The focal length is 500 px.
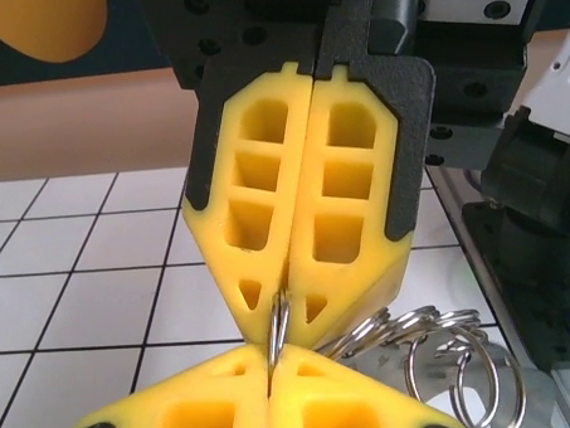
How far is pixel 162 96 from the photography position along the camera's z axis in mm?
690

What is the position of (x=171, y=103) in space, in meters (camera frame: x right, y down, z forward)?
(-0.162, -0.157, 0.696)

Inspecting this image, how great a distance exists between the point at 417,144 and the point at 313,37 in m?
0.036

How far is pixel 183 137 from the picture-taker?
0.727 meters

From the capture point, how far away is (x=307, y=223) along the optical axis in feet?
0.354

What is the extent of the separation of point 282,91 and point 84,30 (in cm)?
62.1

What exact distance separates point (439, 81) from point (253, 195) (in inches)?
2.64

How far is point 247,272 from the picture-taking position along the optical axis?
0.353 feet

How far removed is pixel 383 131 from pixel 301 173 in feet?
0.065

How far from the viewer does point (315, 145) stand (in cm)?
11.0

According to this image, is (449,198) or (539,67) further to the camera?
(539,67)

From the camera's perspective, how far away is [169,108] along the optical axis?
2.296ft

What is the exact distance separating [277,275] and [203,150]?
1.31 inches

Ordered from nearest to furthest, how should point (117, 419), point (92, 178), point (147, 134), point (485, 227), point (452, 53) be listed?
point (117, 419) → point (452, 53) → point (485, 227) → point (92, 178) → point (147, 134)

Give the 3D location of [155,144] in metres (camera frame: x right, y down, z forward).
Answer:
(-0.194, -0.104, 0.732)

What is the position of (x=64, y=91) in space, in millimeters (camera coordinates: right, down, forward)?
(-313, -174, 683)

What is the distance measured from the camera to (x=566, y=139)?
36.1cm

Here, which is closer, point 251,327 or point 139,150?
point 251,327

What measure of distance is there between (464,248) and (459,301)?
7.4cm

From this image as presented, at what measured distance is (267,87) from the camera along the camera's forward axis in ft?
0.373

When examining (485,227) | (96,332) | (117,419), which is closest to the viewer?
(117,419)

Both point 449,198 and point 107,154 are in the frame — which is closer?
point 449,198

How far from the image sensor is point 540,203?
368mm
